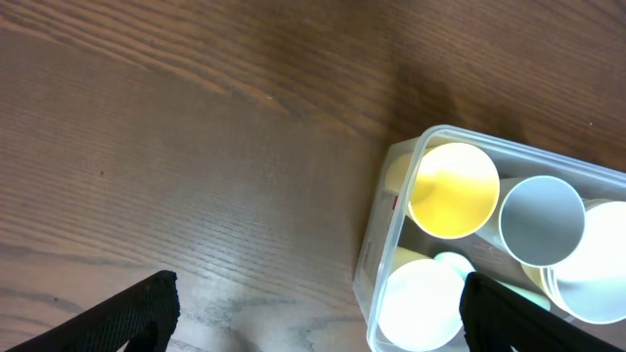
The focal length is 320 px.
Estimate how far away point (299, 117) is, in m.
0.317
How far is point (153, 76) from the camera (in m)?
0.297
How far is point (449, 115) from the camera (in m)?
0.336
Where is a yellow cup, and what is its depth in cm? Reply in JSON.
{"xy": [453, 201], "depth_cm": 28.8}
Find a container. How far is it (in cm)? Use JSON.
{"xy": [520, 160], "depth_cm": 25.8}
